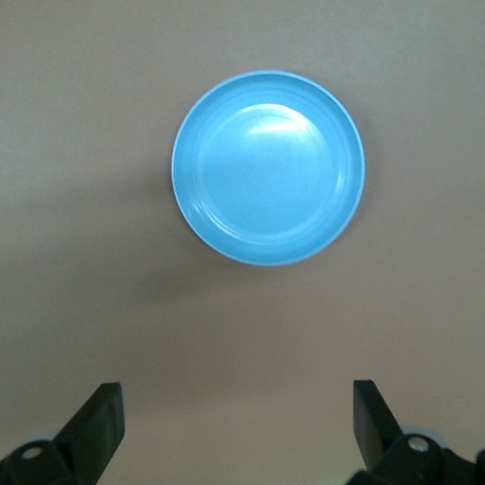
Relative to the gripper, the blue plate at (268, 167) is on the right.
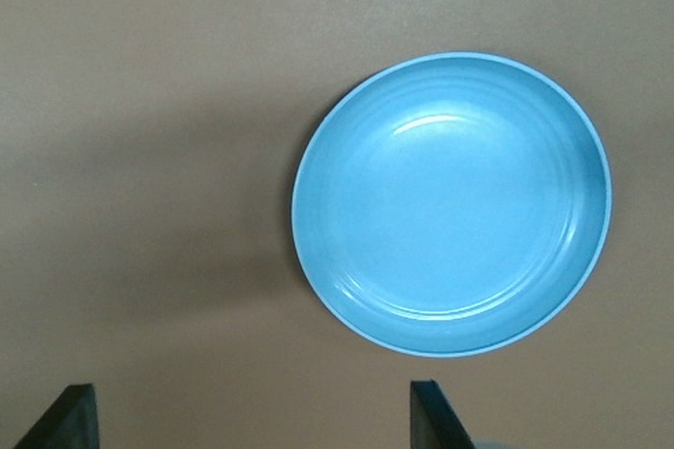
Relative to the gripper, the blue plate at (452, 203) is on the right.
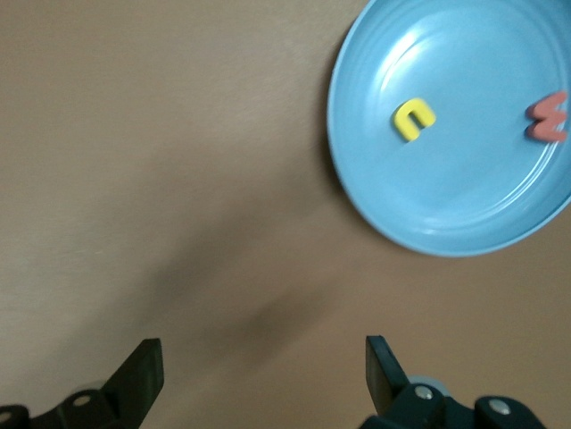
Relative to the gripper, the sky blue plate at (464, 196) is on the right.
